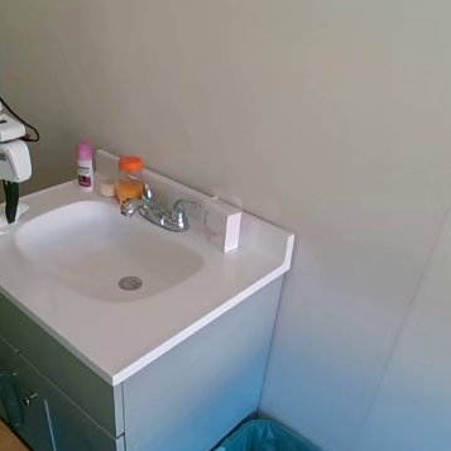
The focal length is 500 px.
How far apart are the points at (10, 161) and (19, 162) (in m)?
0.016
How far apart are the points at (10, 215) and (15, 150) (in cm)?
14.7
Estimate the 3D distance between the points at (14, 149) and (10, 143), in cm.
1.4
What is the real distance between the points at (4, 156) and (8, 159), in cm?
1.3
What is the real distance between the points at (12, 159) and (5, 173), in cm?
4.2
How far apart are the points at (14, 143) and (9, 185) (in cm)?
8.7
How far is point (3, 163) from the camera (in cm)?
95.9
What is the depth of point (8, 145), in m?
0.928
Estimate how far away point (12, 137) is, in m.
0.931
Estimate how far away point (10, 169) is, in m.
0.956
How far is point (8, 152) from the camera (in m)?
0.931
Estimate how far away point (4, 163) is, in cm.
95.7
